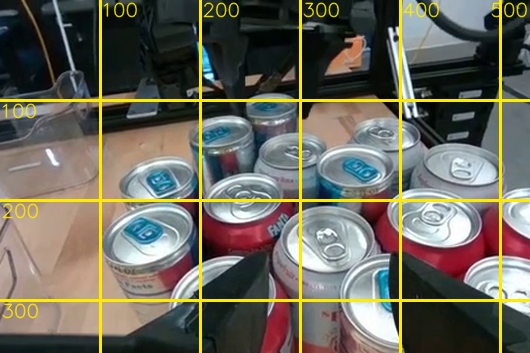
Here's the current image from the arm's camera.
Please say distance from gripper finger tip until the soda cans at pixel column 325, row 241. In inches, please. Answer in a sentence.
Distance is 3.9 in.

